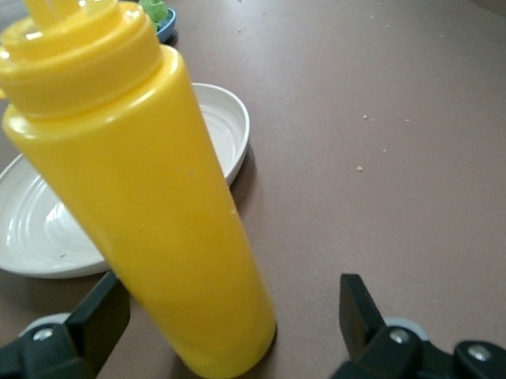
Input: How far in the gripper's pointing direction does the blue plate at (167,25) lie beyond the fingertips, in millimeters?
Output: 363 millimeters
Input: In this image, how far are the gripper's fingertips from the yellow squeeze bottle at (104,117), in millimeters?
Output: 107 millimeters
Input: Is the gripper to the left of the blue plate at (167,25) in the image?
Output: no
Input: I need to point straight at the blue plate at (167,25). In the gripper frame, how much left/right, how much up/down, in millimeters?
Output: 112 millimeters left, then 177 millimeters up
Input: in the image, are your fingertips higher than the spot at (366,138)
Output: no
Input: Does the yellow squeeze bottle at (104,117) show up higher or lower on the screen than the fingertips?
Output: higher
